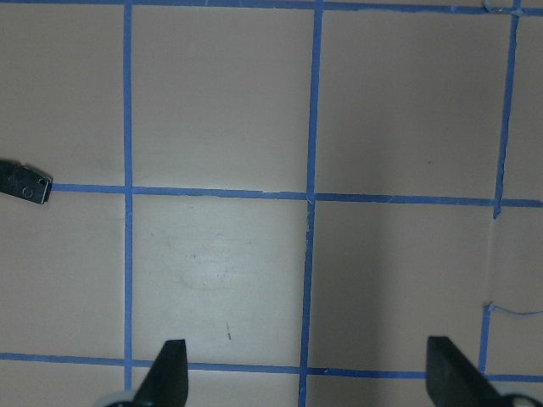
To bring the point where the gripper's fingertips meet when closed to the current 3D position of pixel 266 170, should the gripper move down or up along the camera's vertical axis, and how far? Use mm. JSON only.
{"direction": "up", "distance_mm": 103}

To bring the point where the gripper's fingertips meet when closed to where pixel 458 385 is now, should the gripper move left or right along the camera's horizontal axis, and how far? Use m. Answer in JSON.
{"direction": "right", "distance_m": 0.043}

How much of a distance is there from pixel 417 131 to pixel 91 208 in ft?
1.432

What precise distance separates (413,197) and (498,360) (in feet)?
0.832

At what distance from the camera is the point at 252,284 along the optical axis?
1.731ft

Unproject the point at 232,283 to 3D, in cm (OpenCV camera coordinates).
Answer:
(-5.5, 10.5, 52.8)

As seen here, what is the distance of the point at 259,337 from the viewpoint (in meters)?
0.535

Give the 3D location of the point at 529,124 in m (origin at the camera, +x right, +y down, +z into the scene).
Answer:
(0.325, -0.103, 0.499)

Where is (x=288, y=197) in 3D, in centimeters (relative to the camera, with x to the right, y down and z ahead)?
(2.0, -0.9, 51.4)

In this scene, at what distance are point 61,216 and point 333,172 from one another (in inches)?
14.38

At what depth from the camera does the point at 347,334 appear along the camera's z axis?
0.532 metres

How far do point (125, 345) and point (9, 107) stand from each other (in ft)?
1.153

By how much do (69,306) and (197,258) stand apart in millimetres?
188

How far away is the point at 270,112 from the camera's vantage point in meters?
0.504

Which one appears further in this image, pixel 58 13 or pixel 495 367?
pixel 495 367

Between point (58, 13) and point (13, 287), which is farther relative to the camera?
point (13, 287)

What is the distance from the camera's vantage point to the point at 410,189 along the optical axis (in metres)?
0.511

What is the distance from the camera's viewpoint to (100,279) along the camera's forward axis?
1.743 feet

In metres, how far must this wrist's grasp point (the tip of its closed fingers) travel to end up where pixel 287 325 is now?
0.387

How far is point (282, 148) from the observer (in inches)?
20.03

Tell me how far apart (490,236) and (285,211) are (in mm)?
271

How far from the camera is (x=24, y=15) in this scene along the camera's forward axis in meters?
0.498

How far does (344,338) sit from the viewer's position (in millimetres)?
533

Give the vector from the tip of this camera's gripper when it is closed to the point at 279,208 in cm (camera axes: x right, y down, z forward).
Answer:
(-0.5, -5.3, 35.6)
